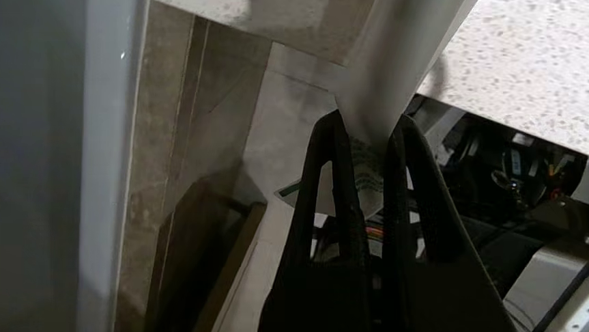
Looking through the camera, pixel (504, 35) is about 27.2 centimeters away.
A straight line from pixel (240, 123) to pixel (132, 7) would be 58.2 centimeters long.
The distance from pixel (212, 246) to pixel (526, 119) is 104.5 centimeters.
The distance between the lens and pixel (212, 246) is 123.6 centimeters.
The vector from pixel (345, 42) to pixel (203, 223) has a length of 83.0 centimeters.
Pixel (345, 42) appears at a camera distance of 29.6 centimeters.
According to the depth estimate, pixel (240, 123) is 113.3 centimeters from the camera.
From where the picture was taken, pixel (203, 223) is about 106.0 centimeters away.
